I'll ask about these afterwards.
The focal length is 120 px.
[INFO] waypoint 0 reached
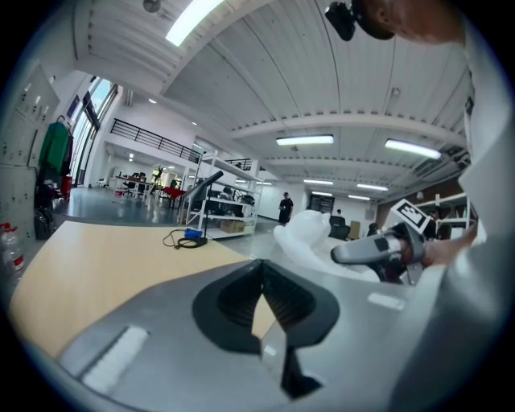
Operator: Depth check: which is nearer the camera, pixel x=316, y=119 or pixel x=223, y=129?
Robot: pixel x=316, y=119
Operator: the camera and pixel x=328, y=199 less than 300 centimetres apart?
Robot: no
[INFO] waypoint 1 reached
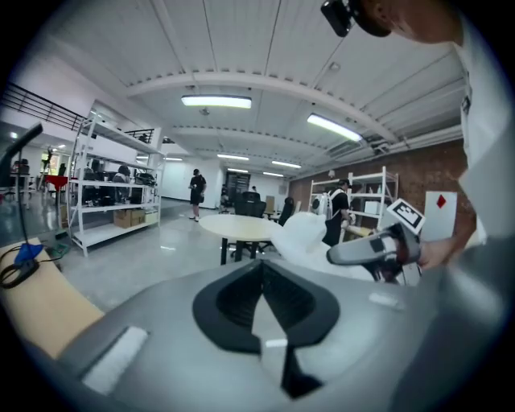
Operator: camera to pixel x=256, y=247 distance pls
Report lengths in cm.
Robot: 146 centimetres
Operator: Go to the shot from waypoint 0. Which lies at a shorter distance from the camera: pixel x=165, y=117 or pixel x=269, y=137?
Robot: pixel x=269, y=137
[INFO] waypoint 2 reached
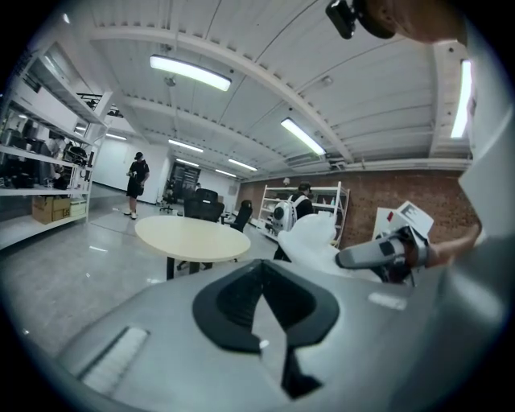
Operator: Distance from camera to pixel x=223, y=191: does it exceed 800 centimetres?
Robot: no
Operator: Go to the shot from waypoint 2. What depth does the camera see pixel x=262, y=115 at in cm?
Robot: 209 centimetres
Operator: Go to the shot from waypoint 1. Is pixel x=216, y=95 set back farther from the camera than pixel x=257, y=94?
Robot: no
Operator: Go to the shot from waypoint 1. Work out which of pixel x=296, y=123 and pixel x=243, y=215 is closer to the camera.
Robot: pixel x=243, y=215
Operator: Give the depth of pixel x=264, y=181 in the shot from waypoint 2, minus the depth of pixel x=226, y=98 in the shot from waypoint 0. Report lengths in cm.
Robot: 339 centimetres
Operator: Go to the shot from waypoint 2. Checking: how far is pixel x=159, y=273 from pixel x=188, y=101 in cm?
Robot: 298 centimetres
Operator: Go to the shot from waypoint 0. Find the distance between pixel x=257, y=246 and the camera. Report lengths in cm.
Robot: 291 centimetres
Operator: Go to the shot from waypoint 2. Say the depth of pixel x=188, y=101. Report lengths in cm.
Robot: 183 centimetres
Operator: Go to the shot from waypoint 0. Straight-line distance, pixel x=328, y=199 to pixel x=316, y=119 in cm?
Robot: 466 centimetres
